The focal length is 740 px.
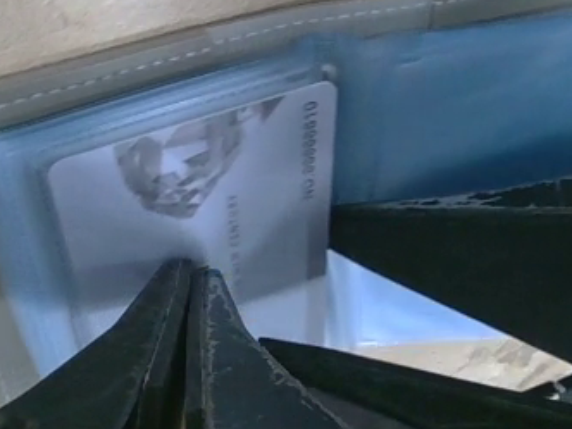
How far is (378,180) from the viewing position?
0.530 feet

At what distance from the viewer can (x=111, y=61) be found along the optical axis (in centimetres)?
12.5

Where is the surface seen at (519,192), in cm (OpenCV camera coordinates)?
(4.5, -0.5, 14.6)

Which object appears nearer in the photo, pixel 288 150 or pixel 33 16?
pixel 33 16

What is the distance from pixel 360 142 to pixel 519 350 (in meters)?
0.147

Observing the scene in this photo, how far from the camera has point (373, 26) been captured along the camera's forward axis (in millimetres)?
142

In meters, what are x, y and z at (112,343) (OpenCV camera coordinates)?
(-0.024, 0.018, 0.101)

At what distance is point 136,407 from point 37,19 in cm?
6.6

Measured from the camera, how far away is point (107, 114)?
4.99 inches

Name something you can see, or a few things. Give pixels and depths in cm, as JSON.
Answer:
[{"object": "silver-grey credit card", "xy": [212, 180], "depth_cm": 14.1}]

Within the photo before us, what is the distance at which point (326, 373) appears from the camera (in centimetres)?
13.2

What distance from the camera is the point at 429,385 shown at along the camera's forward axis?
0.402 feet

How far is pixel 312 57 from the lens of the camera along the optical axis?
5.45 inches

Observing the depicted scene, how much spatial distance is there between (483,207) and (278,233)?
0.136 feet

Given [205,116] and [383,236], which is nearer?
[205,116]

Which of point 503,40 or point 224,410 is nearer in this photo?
point 224,410

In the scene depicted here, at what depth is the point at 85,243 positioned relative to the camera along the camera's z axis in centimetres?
13.9
